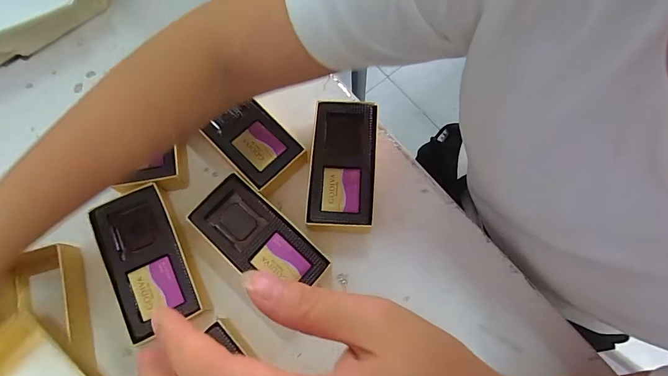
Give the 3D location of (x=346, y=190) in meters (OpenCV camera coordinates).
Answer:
(0.011, 0.002, 0.306)

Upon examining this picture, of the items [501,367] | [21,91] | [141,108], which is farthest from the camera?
[21,91]

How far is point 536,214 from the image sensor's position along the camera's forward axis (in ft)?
0.888

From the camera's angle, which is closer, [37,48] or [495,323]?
[495,323]

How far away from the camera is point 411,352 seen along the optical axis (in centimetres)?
12.6

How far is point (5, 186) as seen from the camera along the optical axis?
0.226m

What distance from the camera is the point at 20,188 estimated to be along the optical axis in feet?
0.741

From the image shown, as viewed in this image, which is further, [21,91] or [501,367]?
[21,91]

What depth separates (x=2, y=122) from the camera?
34.9cm

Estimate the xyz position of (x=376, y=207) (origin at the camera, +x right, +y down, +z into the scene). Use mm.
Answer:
(39, 18, 335)

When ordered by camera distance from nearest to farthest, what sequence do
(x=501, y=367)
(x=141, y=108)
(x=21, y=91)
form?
(x=141, y=108), (x=501, y=367), (x=21, y=91)

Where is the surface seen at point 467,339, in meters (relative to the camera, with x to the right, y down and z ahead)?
(0.112, 0.127, 0.304)

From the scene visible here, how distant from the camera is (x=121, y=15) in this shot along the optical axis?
1.272ft

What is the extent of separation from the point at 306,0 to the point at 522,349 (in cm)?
30.9

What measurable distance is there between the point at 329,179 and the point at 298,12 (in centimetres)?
14.0

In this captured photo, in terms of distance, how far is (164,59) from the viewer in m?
0.222

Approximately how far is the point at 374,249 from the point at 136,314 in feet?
0.643

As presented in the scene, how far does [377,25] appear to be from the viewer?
20.3cm

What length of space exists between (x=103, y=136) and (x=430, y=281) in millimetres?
272

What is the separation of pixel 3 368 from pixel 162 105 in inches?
8.60

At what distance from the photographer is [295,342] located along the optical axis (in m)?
0.300

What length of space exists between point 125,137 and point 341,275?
196mm
